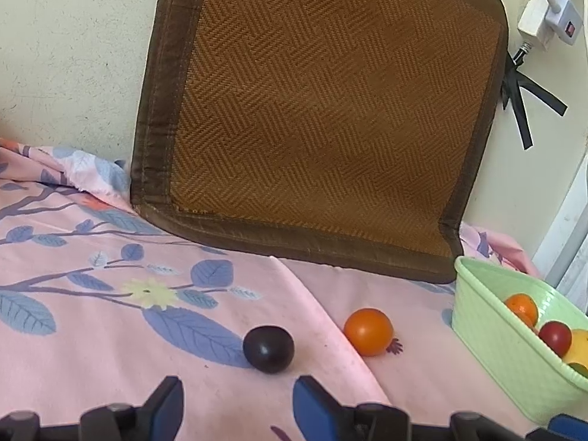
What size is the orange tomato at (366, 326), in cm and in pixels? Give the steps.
Physical size: about 3.0 cm
Opposite edges: (355, 311), (384, 351)
Size in pixels = sqrt((384 - 355)^2 + (351 - 311)^2) = 49 px
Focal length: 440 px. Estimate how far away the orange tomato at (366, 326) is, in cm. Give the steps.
Distance from the camera = focal length * physical size / size in pixels = 440 * 3.0 / 49 = 26.9 cm
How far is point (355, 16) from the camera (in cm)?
34.7
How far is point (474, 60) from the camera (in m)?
0.388
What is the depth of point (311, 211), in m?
0.435
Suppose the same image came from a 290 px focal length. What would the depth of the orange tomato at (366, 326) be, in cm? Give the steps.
Distance from the camera = focal length * physical size / size in pixels = 290 * 3.0 / 49 = 17.8 cm
